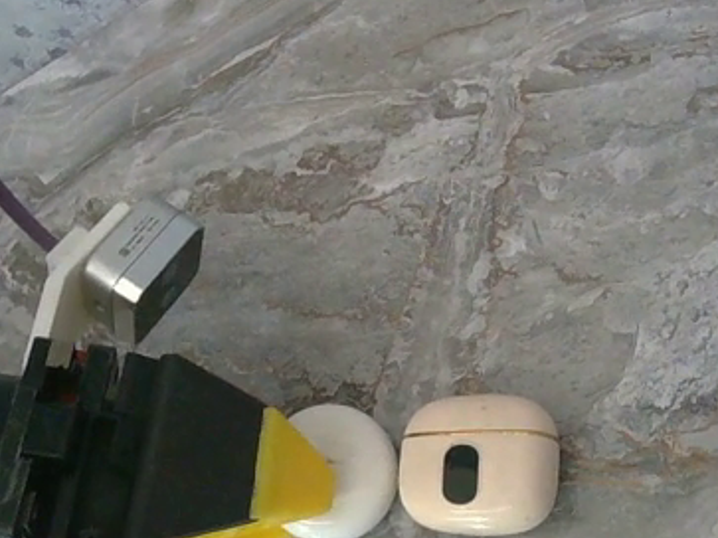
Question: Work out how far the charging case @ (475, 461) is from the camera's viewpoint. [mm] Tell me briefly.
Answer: The charging case @ (475, 461) sits 240 millimeters from the camera.

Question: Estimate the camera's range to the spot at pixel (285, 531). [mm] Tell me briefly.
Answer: The distance from the camera to the spot at pixel (285, 531) is 263 millimeters.

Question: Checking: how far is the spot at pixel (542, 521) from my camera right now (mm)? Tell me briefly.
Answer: The spot at pixel (542, 521) lies at roughly 244 millimeters from the camera.

